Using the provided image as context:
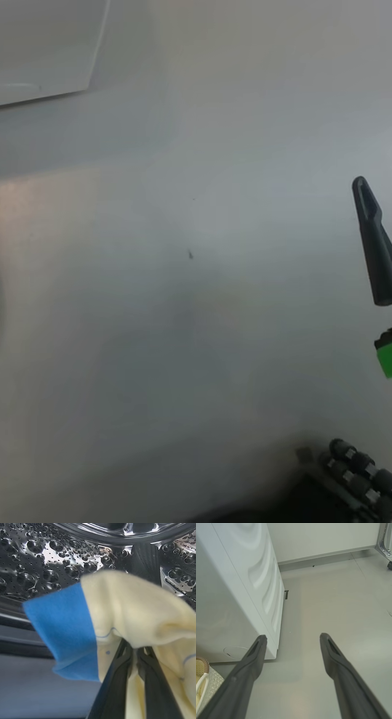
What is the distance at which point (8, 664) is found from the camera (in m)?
0.153

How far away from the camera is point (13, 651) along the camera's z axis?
0.159 m

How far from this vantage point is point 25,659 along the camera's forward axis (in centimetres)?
16.0

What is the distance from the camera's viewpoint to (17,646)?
0.535 ft

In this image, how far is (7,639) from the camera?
16.1 cm
